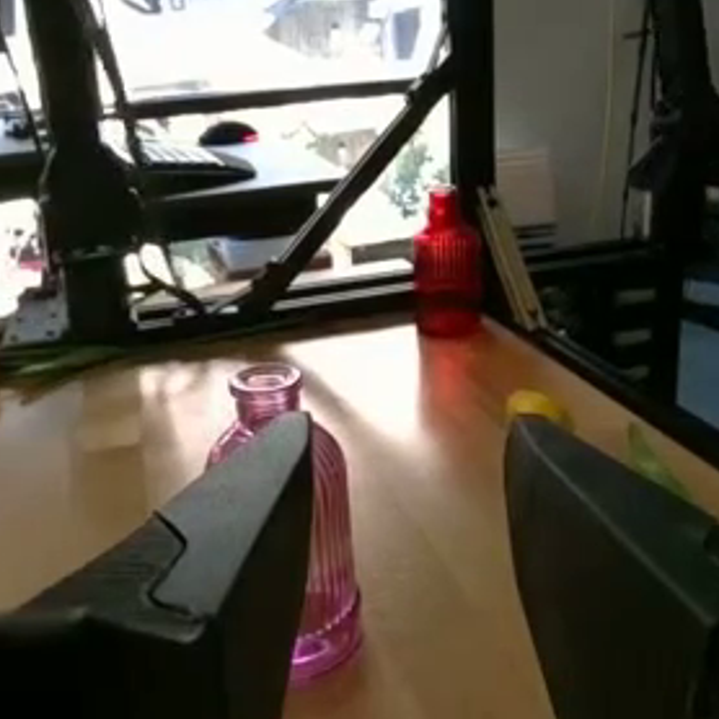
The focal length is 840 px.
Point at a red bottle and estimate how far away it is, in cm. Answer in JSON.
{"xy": [448, 239], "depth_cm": 75.6}
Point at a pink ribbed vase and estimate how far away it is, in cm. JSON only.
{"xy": [321, 640], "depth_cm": 35.8}
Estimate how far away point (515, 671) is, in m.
0.357
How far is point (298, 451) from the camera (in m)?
0.091
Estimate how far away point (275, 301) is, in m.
0.803
